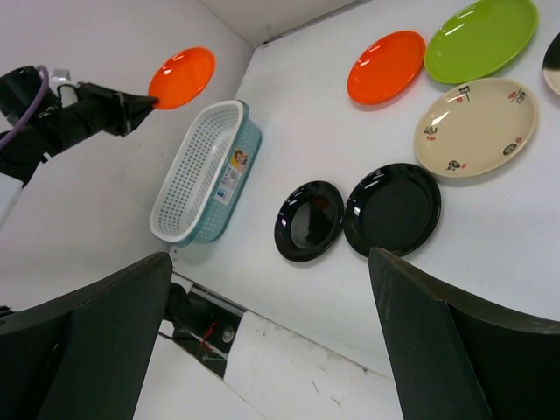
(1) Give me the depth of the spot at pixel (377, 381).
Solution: The camera is 0.424 metres from the spot at pixel (377, 381).
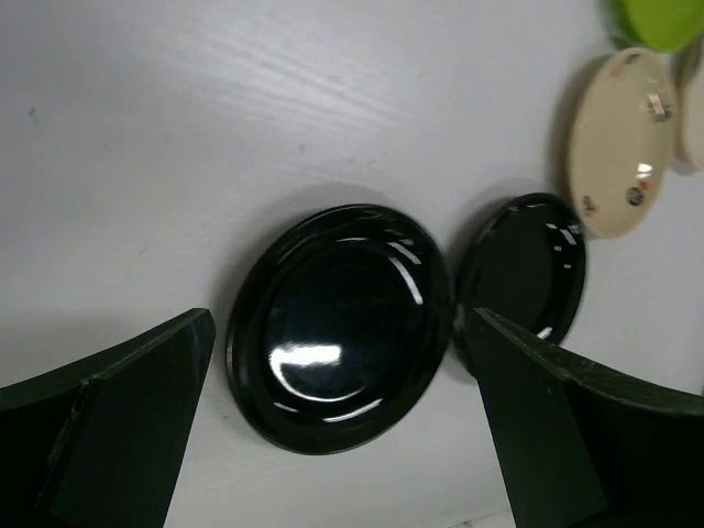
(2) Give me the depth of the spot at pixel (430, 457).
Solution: The camera is 0.331 metres from the spot at pixel (430, 457).
